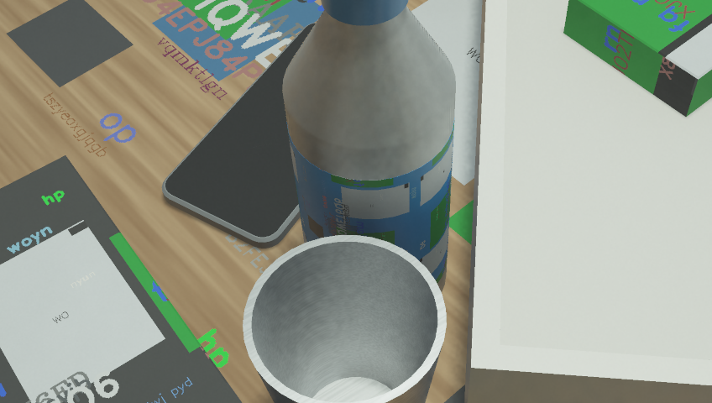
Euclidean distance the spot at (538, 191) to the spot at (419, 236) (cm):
11.1
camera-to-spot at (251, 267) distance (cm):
47.1
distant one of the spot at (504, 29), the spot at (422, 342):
spot at (504, 29)
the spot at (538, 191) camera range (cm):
48.8
